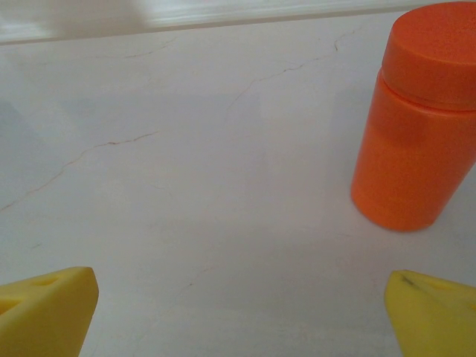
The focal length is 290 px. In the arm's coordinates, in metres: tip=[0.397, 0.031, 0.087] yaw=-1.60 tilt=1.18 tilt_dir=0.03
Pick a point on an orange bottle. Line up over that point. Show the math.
Orange bottle: at (417, 154)
Where the gripper would land: (260, 337)
Offset right in the image ≈ 0.077 m
Offset up in the image ≈ 0.054 m
Image right, in the arm's axes = (cos(yaw), sin(yaw)) = (cos(-1.60), sin(-1.60)) = (-0.029, -1.000)
Image up, in the arm's axes = (-sin(yaw), cos(yaw)) = (1.000, -0.029)
Move = offset right × image right + offset up × image up = 0.077 × (-0.029, -1.000) + 0.054 × (1.000, -0.029) = (0.052, -0.079) m
Goal = tip + move = (0.397, 0.031) + (0.052, -0.079) = (0.449, -0.048) m
Length of the move = √(0.052² + (-0.079)²) = 0.095 m
Lined up already (within 0.02 m)? 0.095 ≥ 0.02, so no
